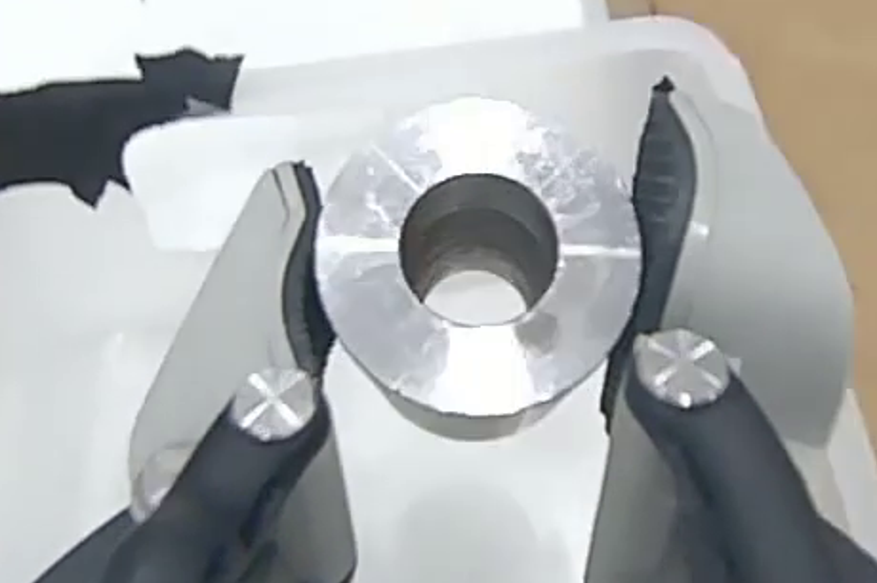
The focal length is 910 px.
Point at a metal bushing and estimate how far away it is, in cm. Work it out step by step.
Pixel: (460, 187)
Opposite edges: (366, 147), (591, 372)
Size in pixels = √((591 - 366)² + (372 - 147)²) = 318 px
Actual size ≈ 3.7 cm
Distance = focal length × actual size / size in pixels = 910 × 3.7 / 318 = 10.6 cm
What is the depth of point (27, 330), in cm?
25.6
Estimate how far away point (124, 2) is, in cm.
37.0
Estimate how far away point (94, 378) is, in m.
0.277
